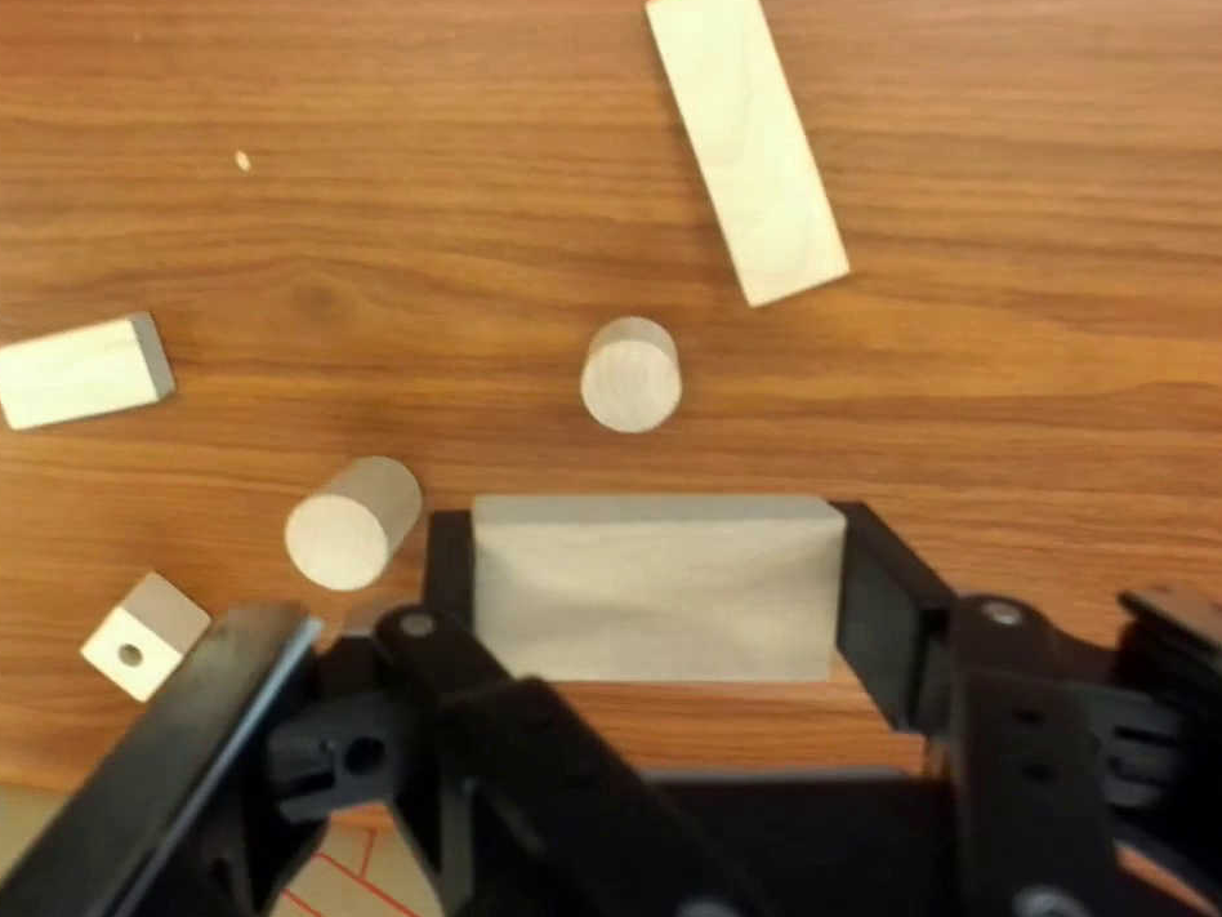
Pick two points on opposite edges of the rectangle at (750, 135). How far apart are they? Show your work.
Actual size ≈ 2.9 cm
Edges: (696, 154), (800, 119)
Size in the image = √((800 − 696)² + (154 − 119)²) = 110 px
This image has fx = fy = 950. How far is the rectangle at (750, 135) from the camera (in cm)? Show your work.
Distance from the camera = focal length × actual size / size in the image = 950 × 2.9 / 110 = 25.0 cm
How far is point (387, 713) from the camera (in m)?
0.115
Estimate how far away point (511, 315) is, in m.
0.313
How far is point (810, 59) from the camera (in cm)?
27.1
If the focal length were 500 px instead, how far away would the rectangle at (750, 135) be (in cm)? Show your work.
Distance from the camera = focal length × actual size / size in the image = 500 × 2.9 / 110 = 13.2 cm
